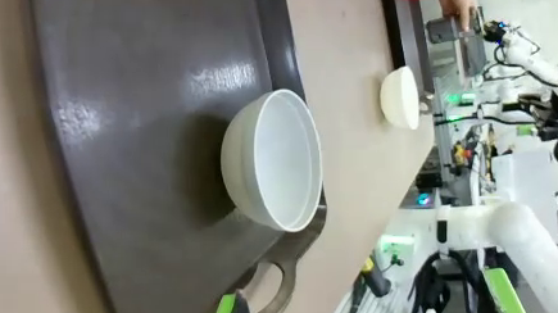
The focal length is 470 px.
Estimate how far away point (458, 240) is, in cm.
111.4
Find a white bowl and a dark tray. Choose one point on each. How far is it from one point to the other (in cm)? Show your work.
White bowl: pixel (399, 89), depth ≈ 77.3 cm
Dark tray: pixel (162, 37), depth ≈ 30.8 cm
Gap in the image plane ≈ 21.9 cm
Depth gap = 77.3 − 30.8 = 46.5 cm
Straight-line distance = √(gap in the image plane² + depth gap²) = √(21.9² + 46.5²) = 51.4 cm
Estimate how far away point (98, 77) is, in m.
0.249
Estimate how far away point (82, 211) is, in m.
0.227
